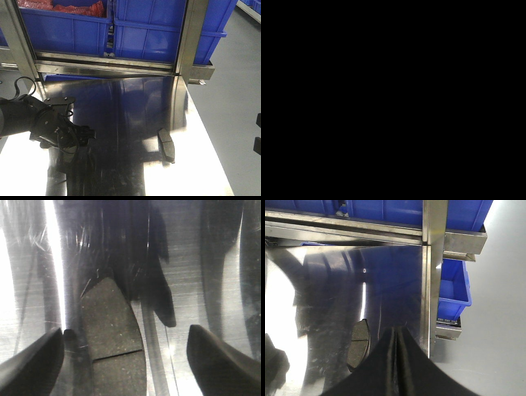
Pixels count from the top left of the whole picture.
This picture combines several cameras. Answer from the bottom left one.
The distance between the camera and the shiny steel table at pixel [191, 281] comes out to 149mm.
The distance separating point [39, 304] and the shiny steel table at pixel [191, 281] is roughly 110mm.
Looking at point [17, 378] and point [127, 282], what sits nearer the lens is point [17, 378].
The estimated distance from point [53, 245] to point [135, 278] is 61mm.
